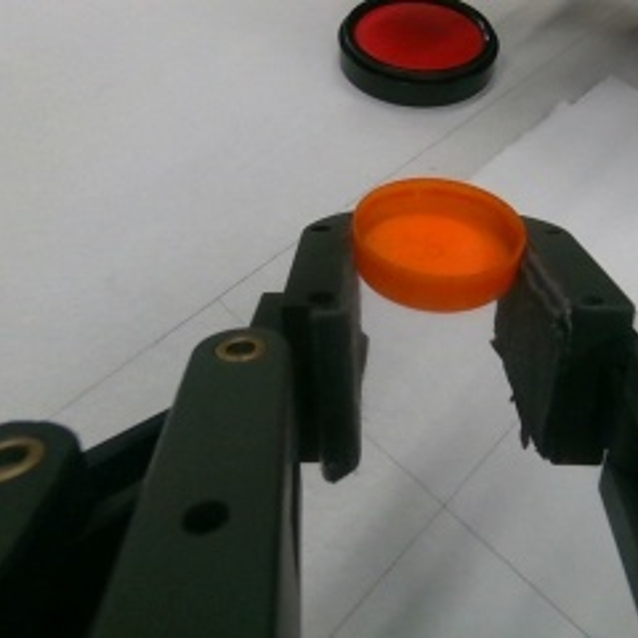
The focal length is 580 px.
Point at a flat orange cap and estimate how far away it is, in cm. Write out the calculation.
Location: (439, 243)
Endpoints: (354, 245), (525, 245)
Span in pixels = 525 - 354 = 171 px
True span ≈ 3.1 cm
Distance = focal length · true span / span in pixels = 580 · 3.1 / 171 = 10.5 cm
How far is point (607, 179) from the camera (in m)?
0.220
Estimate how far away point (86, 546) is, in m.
0.063
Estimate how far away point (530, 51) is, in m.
0.267
